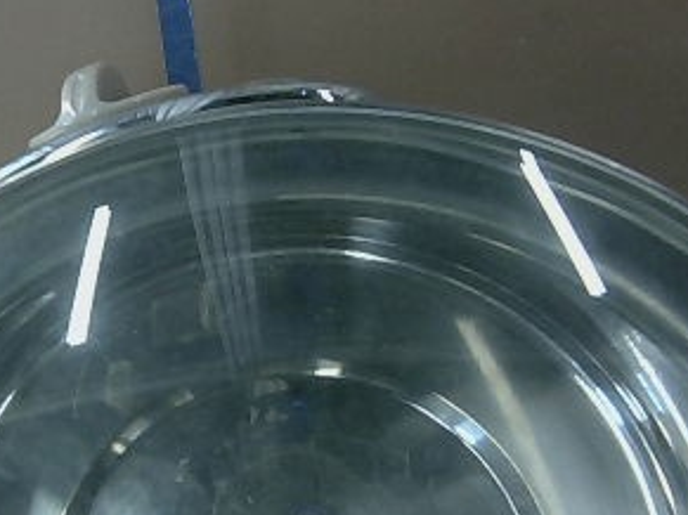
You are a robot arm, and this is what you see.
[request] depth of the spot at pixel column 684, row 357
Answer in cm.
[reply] Roughly 21.8 centimeters.
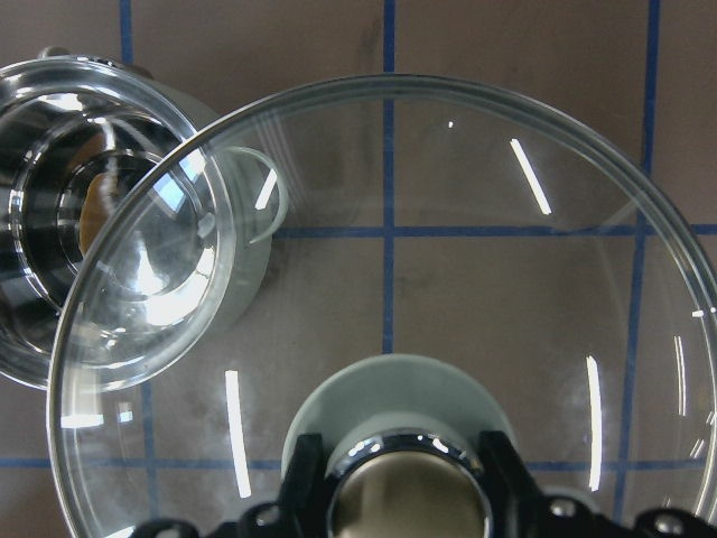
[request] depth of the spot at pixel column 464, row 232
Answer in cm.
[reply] Roughly 48.2 centimeters.
